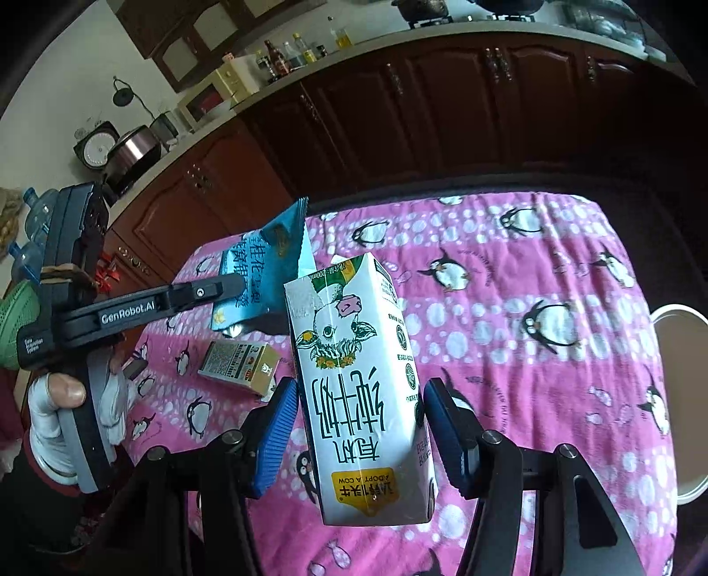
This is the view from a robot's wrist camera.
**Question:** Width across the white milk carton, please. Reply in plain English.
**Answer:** Just about 51 millimeters.

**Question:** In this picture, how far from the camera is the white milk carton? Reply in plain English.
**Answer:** It's about 104 millimeters away.

